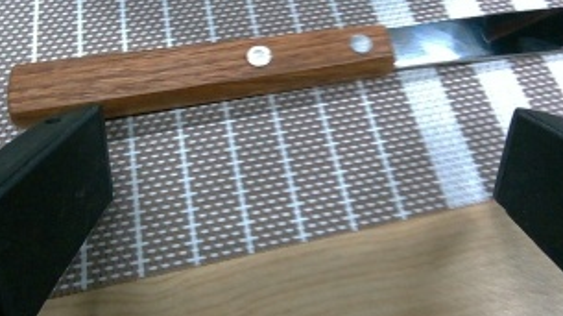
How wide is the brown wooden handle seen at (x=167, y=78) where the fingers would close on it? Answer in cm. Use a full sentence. Measured across, the brown wooden handle seen at (x=167, y=78) comes to 1.5 centimeters.
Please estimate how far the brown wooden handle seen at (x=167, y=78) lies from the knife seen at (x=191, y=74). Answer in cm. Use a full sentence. The straight-line distance between the brown wooden handle seen at (x=167, y=78) and the knife seen at (x=191, y=74) is 0.6 centimeters.
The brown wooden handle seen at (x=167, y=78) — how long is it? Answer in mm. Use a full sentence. End to end, the brown wooden handle seen at (x=167, y=78) spans about 97 millimeters.
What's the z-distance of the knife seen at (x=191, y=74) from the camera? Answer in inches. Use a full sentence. In this image, the depth of the knife seen at (x=191, y=74) is roughly 3.9 inches.
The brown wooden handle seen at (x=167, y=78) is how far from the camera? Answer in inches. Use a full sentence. In this image, the depth of the brown wooden handle seen at (x=167, y=78) is roughly 3.9 inches.
